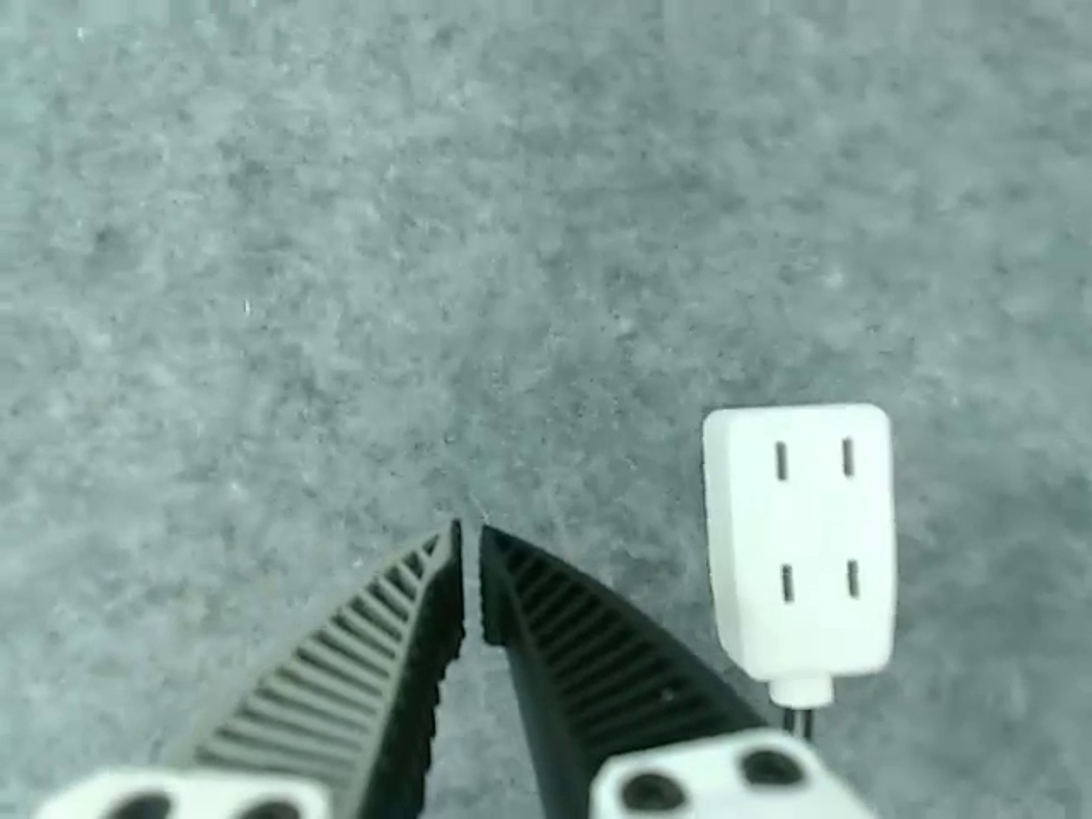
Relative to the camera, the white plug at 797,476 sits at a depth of 13.7cm.
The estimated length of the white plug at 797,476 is 5.8cm.
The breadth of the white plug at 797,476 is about 3.2cm.
